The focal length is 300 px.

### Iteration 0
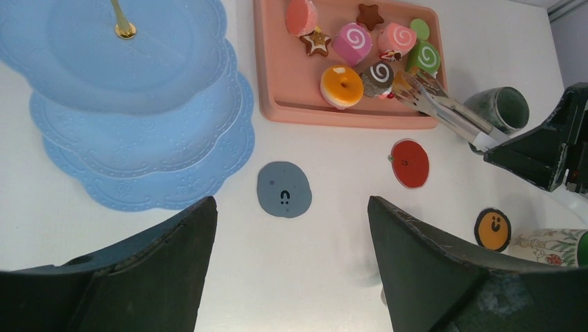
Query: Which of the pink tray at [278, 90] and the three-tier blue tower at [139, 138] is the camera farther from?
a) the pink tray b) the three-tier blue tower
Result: a)

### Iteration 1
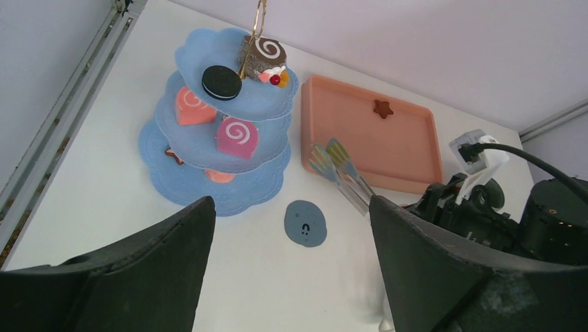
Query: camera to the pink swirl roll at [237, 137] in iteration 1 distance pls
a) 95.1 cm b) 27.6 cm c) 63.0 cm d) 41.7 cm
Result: d)
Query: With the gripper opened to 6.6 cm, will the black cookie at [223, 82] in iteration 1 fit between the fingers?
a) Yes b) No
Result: a)
